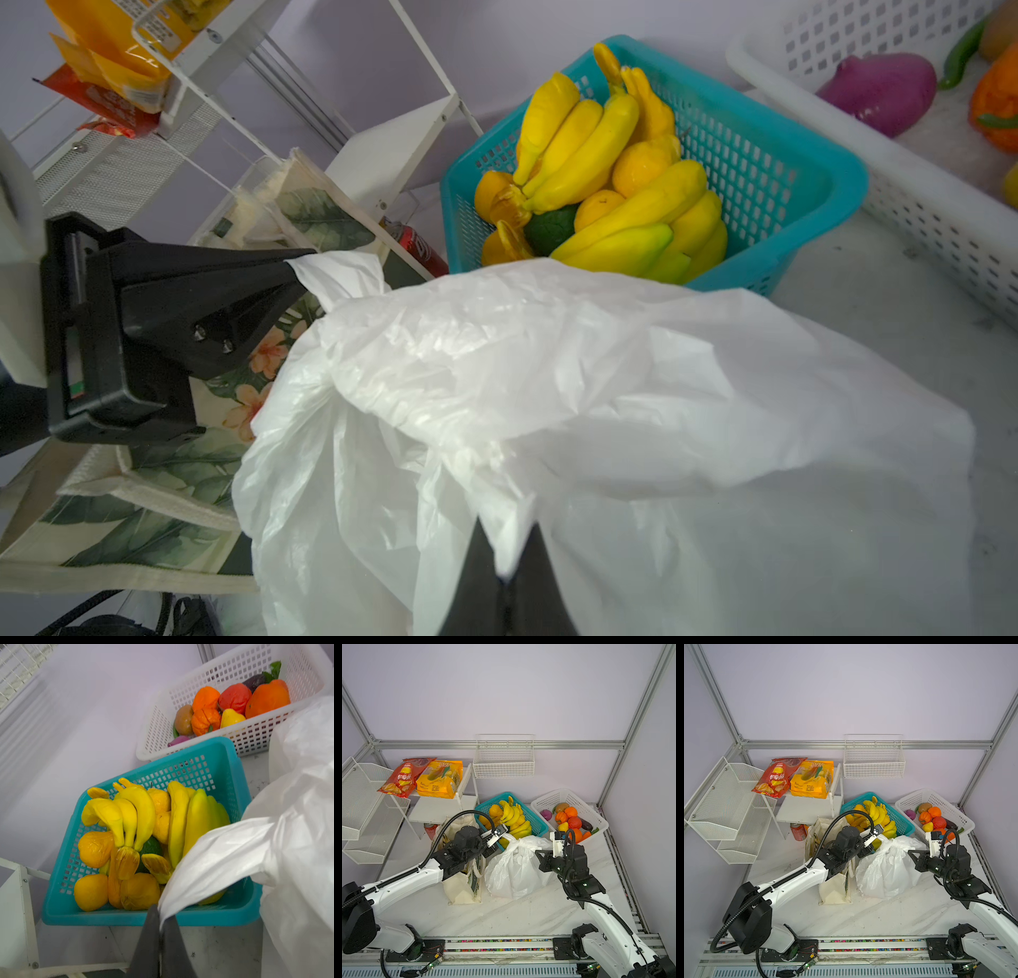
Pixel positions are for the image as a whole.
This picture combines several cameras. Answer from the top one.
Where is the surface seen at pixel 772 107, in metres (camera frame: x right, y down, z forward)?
(0.196, -0.136, 0.259)

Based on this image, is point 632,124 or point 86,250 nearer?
point 86,250

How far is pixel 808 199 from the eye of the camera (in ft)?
0.694

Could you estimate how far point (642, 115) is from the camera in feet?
1.072

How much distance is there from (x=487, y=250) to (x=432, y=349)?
0.876 feet

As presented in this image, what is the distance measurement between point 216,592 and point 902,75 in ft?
1.900

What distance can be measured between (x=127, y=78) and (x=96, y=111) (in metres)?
0.129

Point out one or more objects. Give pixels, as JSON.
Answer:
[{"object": "plastic bag", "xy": [607, 413]}]

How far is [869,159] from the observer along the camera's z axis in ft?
0.609

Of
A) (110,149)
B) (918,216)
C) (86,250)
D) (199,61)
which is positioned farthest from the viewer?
(110,149)

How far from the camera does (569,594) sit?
88mm

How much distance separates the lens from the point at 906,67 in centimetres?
24.4

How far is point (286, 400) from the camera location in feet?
0.456

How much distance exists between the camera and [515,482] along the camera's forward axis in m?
0.083

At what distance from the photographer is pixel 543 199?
0.993 feet

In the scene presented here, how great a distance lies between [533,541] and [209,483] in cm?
27.6

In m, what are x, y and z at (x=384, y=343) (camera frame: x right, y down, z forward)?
(-0.036, 0.010, 0.108)

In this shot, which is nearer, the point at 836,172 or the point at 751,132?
the point at 836,172
